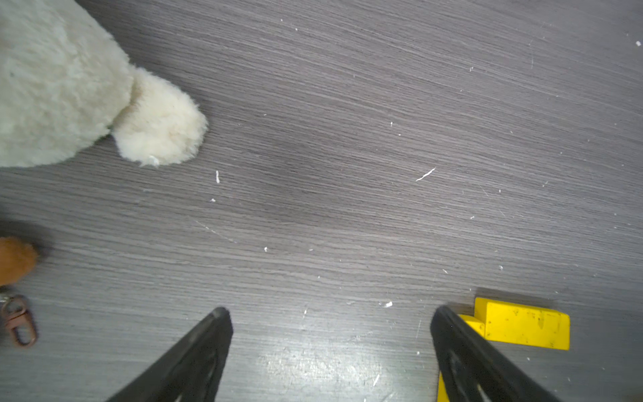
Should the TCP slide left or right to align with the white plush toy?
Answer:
Left
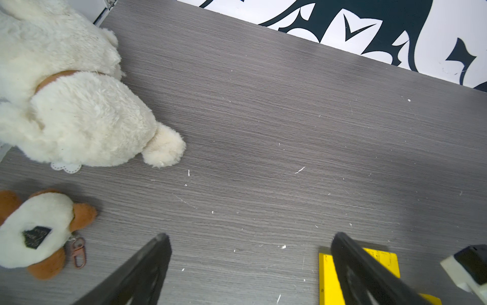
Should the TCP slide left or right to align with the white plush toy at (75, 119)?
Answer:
Left
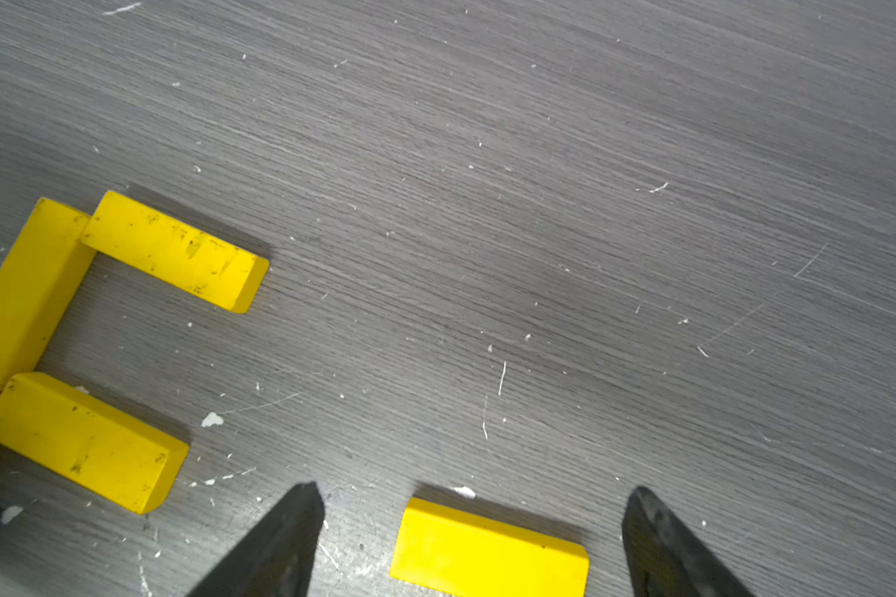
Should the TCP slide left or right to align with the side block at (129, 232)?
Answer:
Left
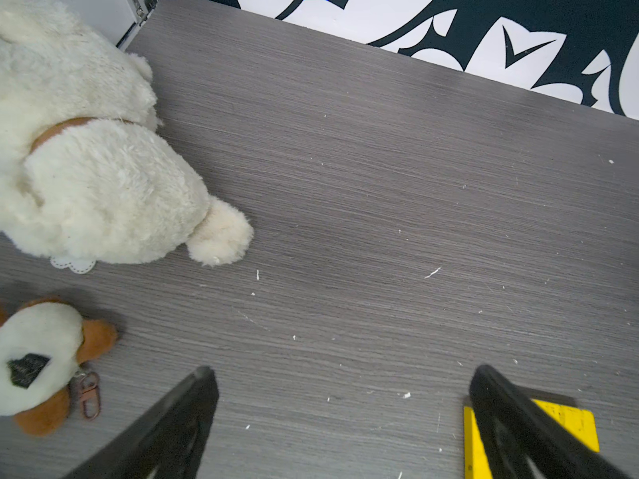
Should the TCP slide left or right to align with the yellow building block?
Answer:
Right
